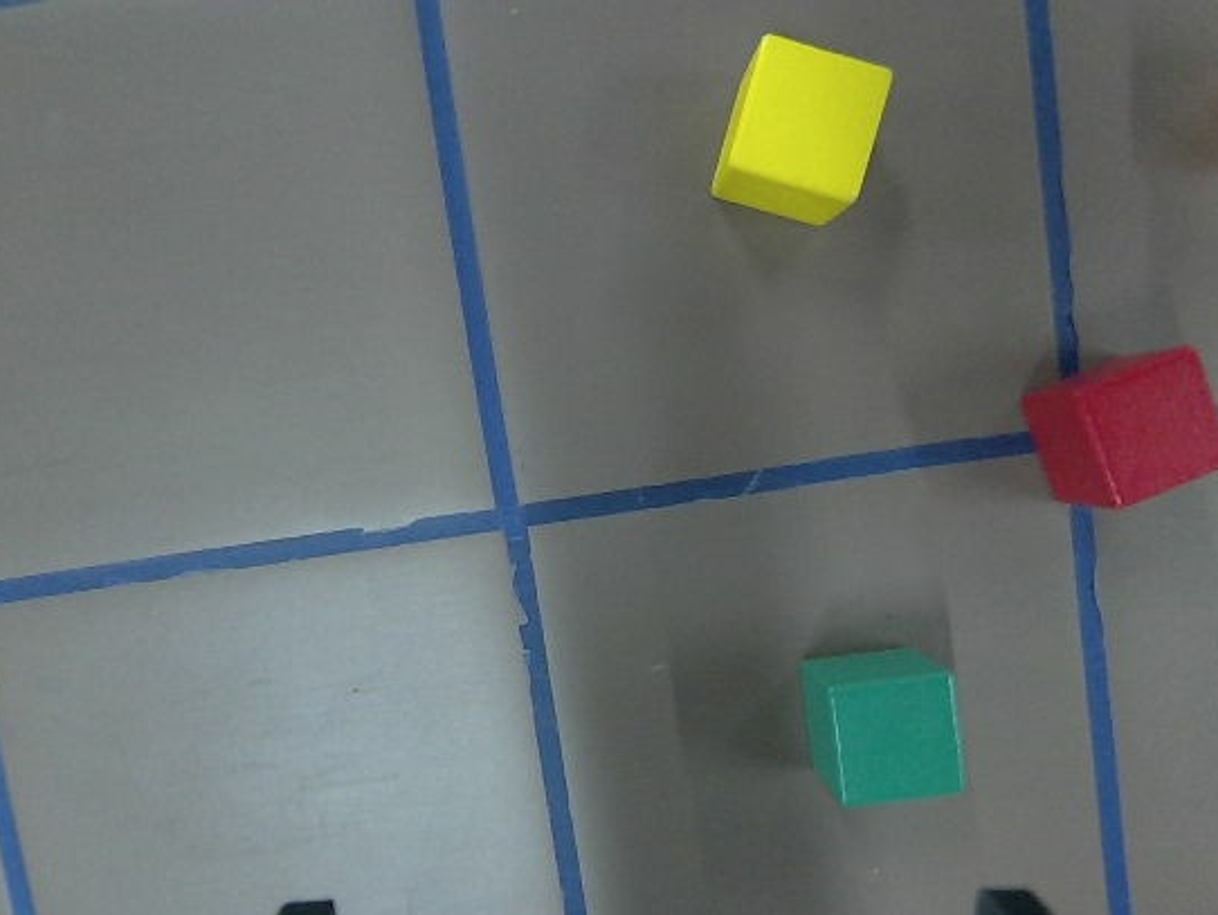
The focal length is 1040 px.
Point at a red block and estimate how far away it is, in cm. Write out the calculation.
Pixel: (1124, 432)
Edge pixels: (1104, 365), (1152, 496)
Size in the image = √((1152 − 1104)² + (496 − 365)²) = 140 px
Physical size ≈ 5.3 cm
Distance = focal length × physical size / size in the image = 1040 × 5.3 / 140 = 39.4 cm
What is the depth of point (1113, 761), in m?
0.46
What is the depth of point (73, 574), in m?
0.44
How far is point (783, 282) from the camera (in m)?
0.43
